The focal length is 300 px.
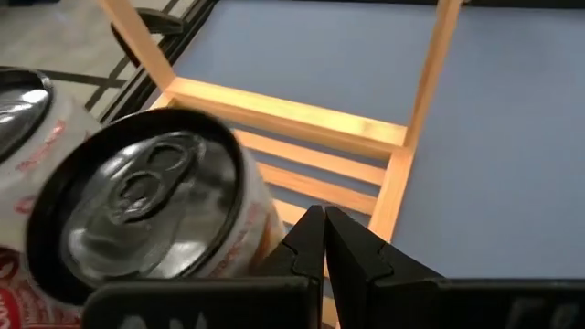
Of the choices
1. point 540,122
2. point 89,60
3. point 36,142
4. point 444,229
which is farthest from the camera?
point 89,60

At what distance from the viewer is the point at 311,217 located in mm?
93

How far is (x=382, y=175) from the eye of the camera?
0.773ft

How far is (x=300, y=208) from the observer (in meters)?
0.232

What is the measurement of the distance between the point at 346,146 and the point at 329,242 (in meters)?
0.172

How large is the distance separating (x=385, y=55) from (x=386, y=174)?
6.25 inches

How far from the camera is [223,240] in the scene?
6.9 cm

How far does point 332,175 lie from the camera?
246 millimetres

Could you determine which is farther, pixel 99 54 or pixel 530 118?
pixel 99 54

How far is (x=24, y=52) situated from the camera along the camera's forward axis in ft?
6.368

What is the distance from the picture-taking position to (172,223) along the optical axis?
7.5 centimetres

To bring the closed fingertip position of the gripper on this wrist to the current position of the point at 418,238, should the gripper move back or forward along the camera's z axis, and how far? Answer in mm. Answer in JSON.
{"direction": "forward", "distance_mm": 103}

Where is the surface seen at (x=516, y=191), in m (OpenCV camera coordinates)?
(0.166, 0.018, 0.219)

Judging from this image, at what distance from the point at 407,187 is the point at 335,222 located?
164mm

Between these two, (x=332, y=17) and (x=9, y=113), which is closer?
(x=9, y=113)

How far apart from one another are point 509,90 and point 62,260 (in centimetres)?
33.6

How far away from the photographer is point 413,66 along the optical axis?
0.304 meters

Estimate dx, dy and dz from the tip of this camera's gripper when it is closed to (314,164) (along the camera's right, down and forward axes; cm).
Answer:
(0.7, -2.1, 14.3)

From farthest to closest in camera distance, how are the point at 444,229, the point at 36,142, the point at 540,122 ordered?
1. the point at 540,122
2. the point at 444,229
3. the point at 36,142

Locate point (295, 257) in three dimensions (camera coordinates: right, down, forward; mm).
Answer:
(0, 20, 67)

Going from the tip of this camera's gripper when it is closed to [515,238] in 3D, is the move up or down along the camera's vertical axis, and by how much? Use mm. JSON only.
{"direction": "down", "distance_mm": 30}

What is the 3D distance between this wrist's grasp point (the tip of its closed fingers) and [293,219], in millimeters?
120

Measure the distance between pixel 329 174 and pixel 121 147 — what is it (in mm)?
177

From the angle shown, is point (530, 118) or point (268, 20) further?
point (268, 20)

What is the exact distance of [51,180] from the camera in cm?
8.4

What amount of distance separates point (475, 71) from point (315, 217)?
28.2 centimetres

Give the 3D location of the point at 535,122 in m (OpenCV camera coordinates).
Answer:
(0.204, -0.039, 0.248)
